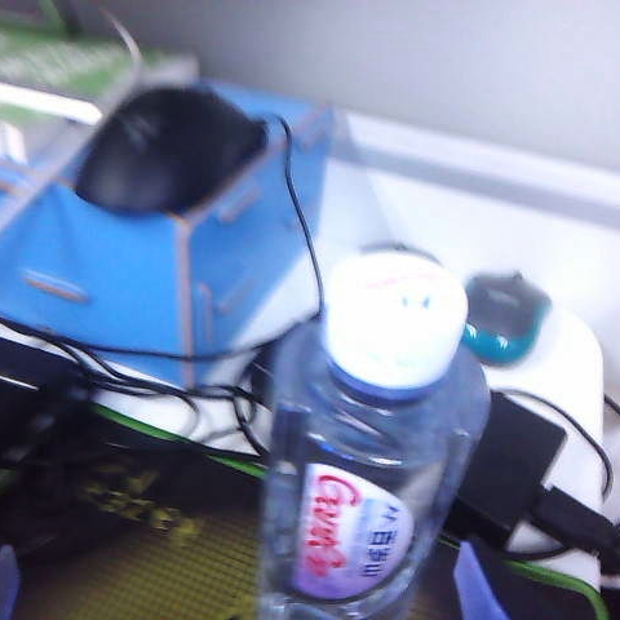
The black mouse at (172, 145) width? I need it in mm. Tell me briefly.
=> I'd say 69 millimeters.
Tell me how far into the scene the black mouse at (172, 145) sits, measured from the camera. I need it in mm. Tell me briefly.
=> Its depth is about 294 millimeters.
